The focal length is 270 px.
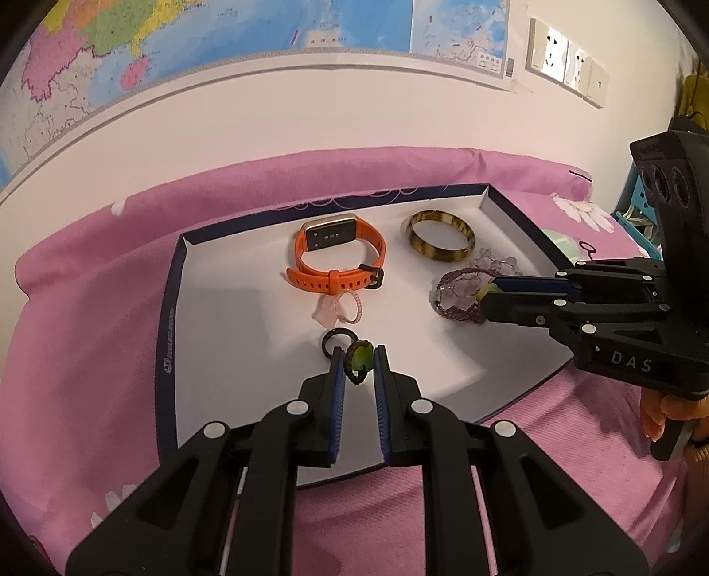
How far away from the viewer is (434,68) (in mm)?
219

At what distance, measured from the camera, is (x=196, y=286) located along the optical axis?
17.6 cm

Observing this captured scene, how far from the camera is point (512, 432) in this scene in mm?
62

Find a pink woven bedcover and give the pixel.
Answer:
[89, 332]

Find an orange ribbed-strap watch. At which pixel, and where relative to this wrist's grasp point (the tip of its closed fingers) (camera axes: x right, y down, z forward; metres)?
[337,261], offset (-0.014, -0.053, 0.073)

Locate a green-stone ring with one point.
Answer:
(360, 364)

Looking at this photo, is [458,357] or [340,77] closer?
[458,357]

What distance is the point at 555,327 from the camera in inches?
4.26

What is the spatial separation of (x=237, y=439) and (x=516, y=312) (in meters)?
0.140

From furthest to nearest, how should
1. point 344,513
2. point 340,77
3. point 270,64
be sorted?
point 340,77 → point 270,64 → point 344,513

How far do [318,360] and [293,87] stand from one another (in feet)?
0.796

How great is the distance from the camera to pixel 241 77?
18.2cm

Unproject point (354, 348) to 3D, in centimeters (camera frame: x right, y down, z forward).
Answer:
(-0.1, 2.9, 12.5)

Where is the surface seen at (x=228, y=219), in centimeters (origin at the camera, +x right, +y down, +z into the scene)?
(-10.0, -5.2, 19.3)

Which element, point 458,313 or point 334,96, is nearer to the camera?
point 458,313

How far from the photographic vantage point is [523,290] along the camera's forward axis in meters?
0.140

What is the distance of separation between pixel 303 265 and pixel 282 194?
0.121m

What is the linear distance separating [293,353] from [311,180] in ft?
0.599

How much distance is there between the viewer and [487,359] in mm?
155

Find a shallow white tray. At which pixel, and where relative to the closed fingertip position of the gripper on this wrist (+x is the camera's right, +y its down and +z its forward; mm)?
[213,310], offset (-97, -18, 36)

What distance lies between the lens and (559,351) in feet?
0.515
